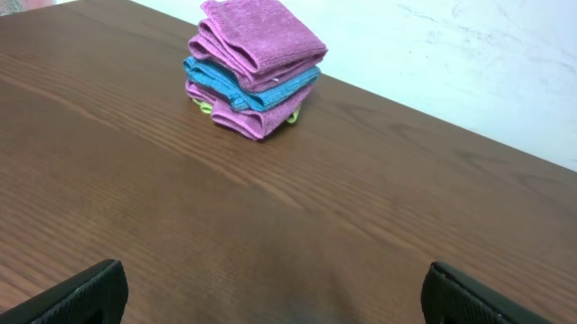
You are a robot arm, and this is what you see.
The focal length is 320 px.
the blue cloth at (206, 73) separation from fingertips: 31.0 cm.
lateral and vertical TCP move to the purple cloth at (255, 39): 1.9 cm left; 4.0 cm up.
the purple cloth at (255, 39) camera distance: 35.0 cm.
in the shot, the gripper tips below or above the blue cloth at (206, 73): Below.
